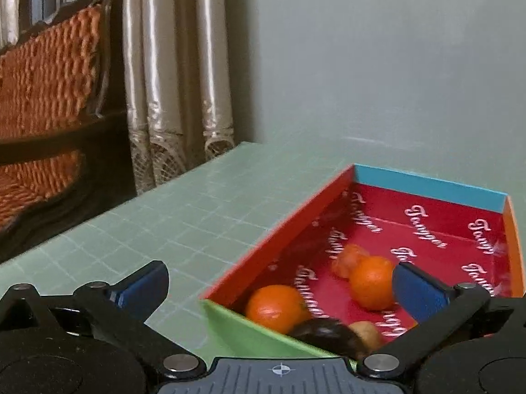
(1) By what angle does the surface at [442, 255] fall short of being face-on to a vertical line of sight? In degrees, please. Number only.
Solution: 1
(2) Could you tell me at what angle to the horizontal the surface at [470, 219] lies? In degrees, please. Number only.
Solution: 88
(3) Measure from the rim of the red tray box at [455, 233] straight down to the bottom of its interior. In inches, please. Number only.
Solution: 2.1
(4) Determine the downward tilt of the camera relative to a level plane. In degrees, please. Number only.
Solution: 25
